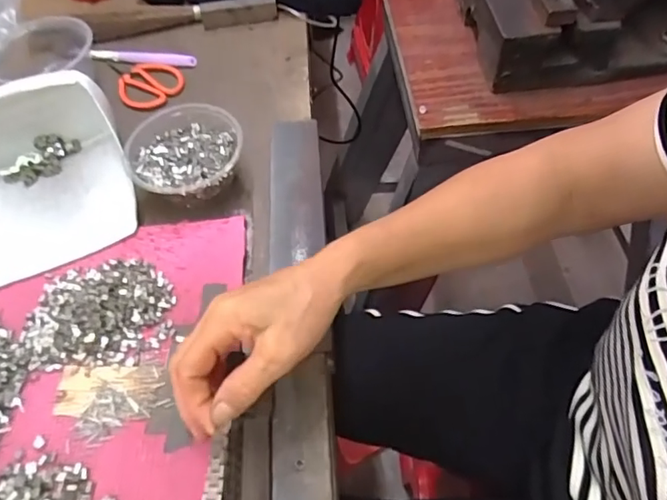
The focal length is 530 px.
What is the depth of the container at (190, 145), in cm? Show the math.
Endpoints: (125, 148), (242, 148)
Physical size ≈ 11.1 cm
Size in the image = 242 - 125 = 117 px
Distance from the camera = focal length × physical size / size in the image = 530 × 11.1 / 117 = 50.3 cm
